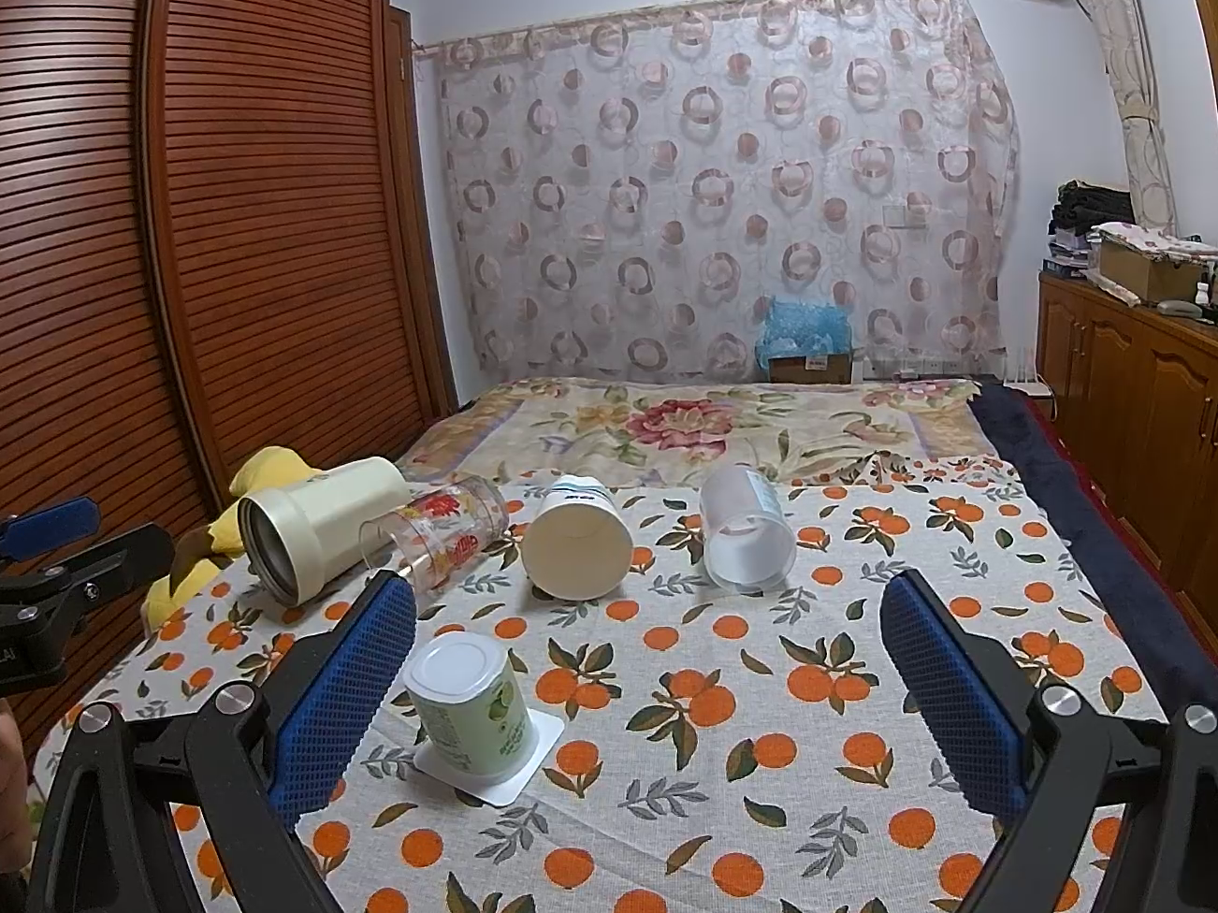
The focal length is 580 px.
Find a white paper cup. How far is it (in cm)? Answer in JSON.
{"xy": [575, 548], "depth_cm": 35.8}
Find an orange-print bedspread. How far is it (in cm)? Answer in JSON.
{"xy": [742, 818], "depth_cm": 20.2}
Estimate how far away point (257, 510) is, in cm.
37.7
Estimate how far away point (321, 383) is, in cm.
111.3
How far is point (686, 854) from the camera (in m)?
0.188
